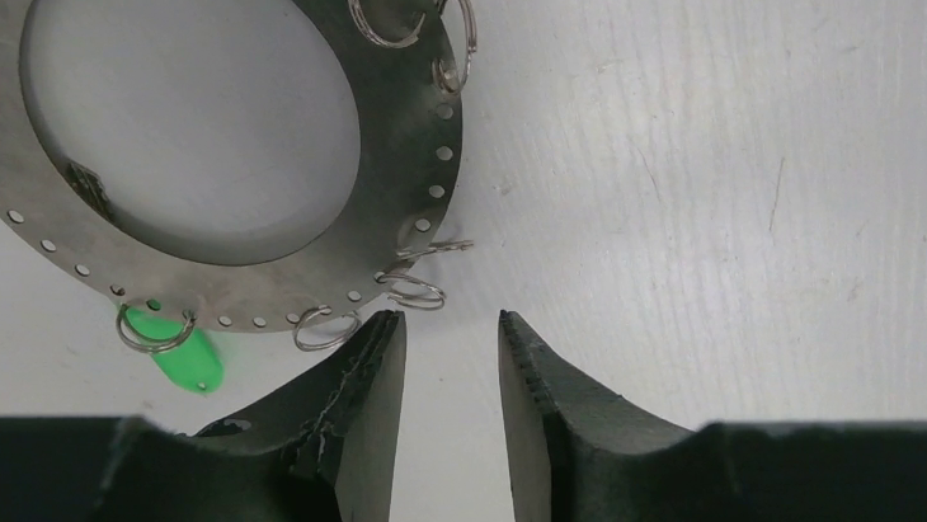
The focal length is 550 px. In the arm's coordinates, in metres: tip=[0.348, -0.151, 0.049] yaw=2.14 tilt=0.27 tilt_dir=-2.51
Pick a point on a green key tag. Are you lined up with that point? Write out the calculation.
Green key tag: pixel (172, 358)
Where the gripper would land: (453, 253)
Error right in the image ≈ -0.106 m
Error up in the image ≈ -0.049 m
Image right, in the arm's axes = (cos(yaw), sin(yaw)) = (cos(2.14), sin(2.14)) = (-0.539, 0.842)
Image up, in the arm's axes = (-sin(yaw), cos(yaw)) = (-0.842, -0.539)
Move = error right × image right + error up × image up = -0.106 × (-0.539, 0.842) + (-0.049) × (-0.842, -0.539) = (0.098, -0.063) m
Goal = tip + move = (0.348, -0.151) + (0.098, -0.063) = (0.446, -0.214) m
Length of the move = √(0.098² + (-0.063)²) = 0.117 m
Lined up (within 0.02 m)? 0.117 ≥ 0.02, so no
